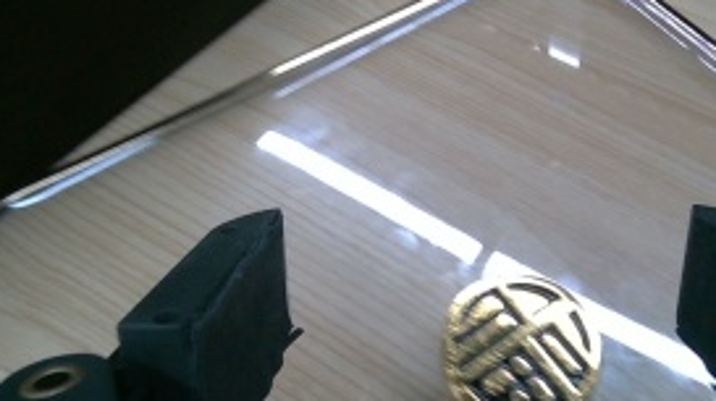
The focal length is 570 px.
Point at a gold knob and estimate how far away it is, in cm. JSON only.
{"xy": [523, 339], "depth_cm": 12.0}
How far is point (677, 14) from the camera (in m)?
0.209
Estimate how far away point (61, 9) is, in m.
0.153
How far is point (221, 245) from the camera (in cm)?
8.3
